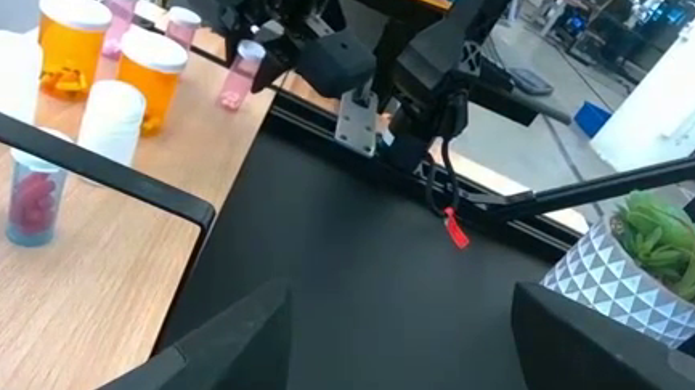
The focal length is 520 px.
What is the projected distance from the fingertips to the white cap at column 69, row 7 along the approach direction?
About 28.2 cm.
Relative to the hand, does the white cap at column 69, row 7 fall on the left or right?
Left.
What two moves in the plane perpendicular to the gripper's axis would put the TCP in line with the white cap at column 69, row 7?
Left by 20.8 cm and up by 6.7 cm.
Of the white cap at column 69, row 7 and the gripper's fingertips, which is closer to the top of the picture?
The white cap at column 69, row 7.
